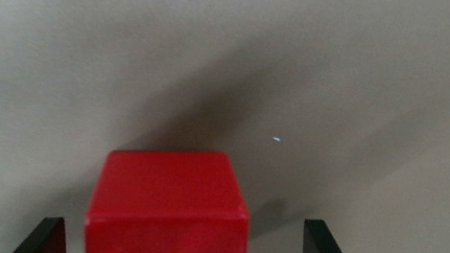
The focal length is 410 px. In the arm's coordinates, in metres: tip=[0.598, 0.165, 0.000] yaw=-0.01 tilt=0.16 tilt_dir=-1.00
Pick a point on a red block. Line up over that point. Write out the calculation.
Red block: at (167, 223)
Going straight down, the gripper lands at: (185, 228)
Offset right in the picture ≈ -0.005 m
Offset up in the picture ≈ 0.025 m
Picture right, in the arm's axes = (cos(yaw), sin(yaw)) = (cos(-0.01), sin(-0.01)) = (1.000, -0.010)
Picture up, in the arm's axes = (-sin(yaw), cos(yaw)) = (0.010, 1.000)
Move = offset right × picture right + offset up × picture up = -0.005 × (1.000, -0.010) + 0.025 × (0.010, 1.000) = (-0.005, 0.025) m
Goal = tip + move = (0.598, 0.165) + (-0.005, 0.025) = (0.593, 0.190) m
Length of the move = √((-0.005)² + 0.025²) = 0.025 m
Lined up before the move (within 0.02 m)? 0.025 ≥ 0.02, so no
